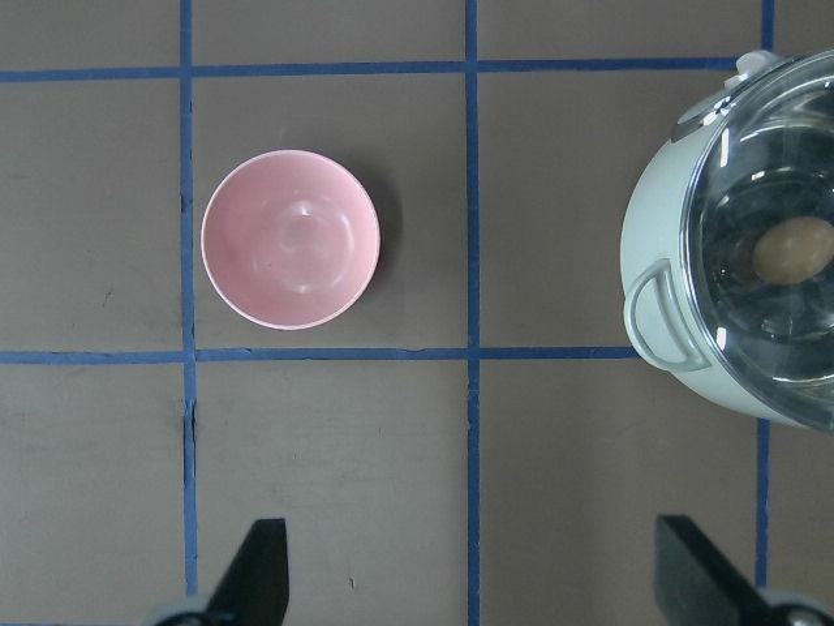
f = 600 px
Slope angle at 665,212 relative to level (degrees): 85°
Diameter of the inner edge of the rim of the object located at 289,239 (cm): 13 centimeters
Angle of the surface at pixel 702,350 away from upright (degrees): 18°
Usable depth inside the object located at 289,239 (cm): 5 centimeters
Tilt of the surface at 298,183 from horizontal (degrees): 57°
